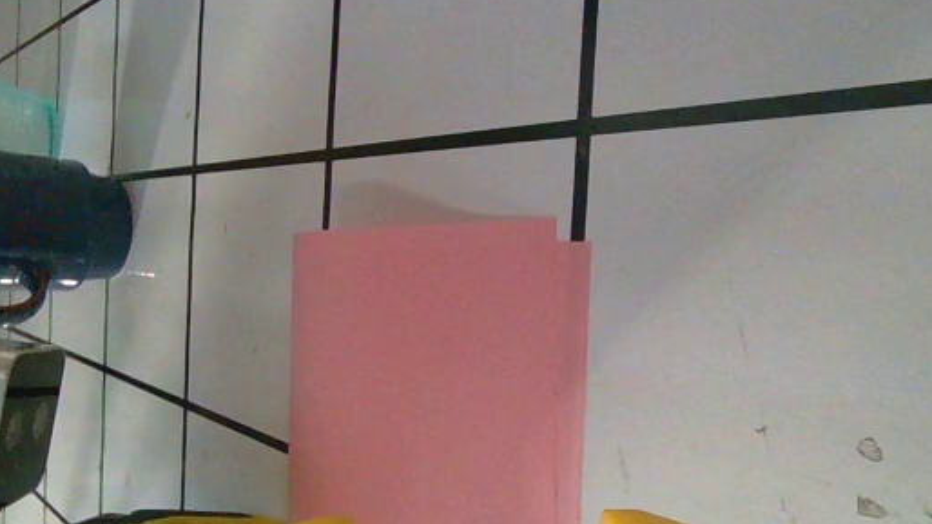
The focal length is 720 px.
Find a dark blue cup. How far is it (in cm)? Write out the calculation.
Location: (0, 220)
Opposite edges: (8, 322), (30, 157)
Span in the image = √((30 − 8)² + (322 − 157)²) = 166 px
Actual span ≈ 7.5 cm
Depth = focal length × actual span / span in the image = 720 × 7.5 / 166 = 32.5 cm
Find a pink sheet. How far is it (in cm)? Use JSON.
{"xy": [441, 334], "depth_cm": 19.0}
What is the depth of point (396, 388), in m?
0.203
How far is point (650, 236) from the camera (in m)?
0.149
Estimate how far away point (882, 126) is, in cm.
11.8
